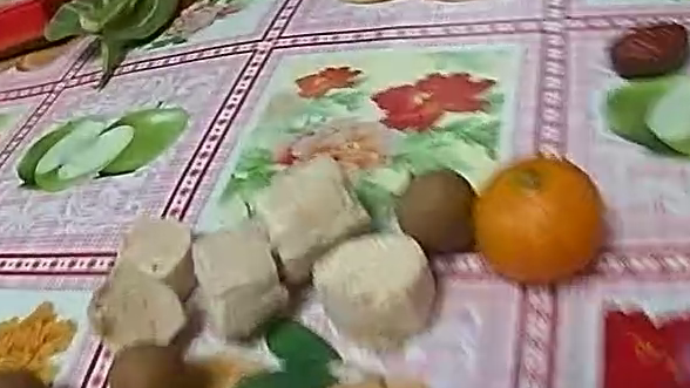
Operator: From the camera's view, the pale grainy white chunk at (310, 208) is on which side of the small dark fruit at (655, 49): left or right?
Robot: Left.
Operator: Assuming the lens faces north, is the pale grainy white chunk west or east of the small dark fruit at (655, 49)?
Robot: West.
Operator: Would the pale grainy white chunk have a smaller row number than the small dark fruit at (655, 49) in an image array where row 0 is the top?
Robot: No.
